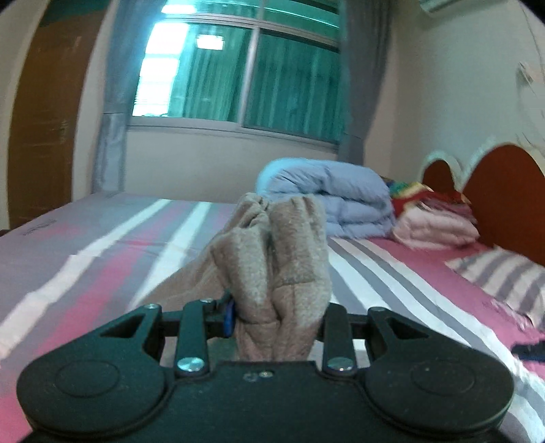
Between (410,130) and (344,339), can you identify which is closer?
(344,339)

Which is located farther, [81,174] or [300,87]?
[300,87]

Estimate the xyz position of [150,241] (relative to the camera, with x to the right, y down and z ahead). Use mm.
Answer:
(-294, 27, 585)

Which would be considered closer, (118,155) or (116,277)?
(116,277)

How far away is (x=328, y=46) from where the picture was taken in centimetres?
150.8

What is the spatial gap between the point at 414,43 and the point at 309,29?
83.7cm

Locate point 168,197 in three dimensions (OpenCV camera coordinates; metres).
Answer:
(-0.631, -0.211, 1.523)

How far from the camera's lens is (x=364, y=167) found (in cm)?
89.8

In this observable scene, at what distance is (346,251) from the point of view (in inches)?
28.13

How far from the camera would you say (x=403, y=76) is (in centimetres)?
153.9

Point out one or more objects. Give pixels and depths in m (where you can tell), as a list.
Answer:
- folded blue duvet (334, 201): 0.870 m
- striped bedsheet (102, 245): 0.505 m
- headboard (504, 191)
- brown fleece pants (283, 269)

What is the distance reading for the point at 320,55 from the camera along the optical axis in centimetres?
154.0

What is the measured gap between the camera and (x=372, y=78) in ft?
4.924

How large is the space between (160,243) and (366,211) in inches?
27.39

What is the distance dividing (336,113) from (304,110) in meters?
0.251

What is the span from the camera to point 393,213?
910 mm

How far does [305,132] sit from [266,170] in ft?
2.771

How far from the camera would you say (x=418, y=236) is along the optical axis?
0.881 m
